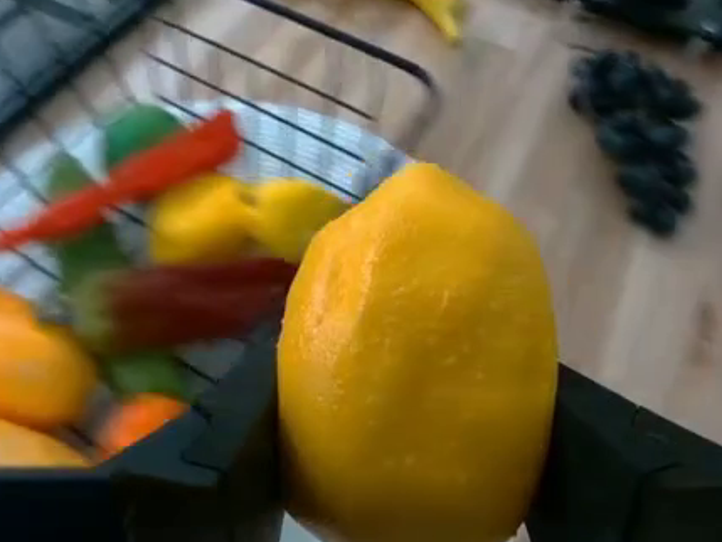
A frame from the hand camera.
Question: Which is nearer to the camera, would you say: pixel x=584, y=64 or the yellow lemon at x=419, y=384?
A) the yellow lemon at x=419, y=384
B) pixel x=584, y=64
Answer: A) the yellow lemon at x=419, y=384

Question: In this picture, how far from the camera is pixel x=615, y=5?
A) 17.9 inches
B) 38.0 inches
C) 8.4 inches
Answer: A) 17.9 inches

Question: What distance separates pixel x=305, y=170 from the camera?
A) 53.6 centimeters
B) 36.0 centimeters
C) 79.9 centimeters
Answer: B) 36.0 centimeters

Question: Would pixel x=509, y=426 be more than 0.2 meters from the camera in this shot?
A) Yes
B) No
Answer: B) No

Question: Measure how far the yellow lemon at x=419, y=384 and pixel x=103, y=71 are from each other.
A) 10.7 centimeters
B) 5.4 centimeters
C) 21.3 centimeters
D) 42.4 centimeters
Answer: D) 42.4 centimeters

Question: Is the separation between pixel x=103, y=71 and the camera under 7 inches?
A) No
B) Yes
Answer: A) No

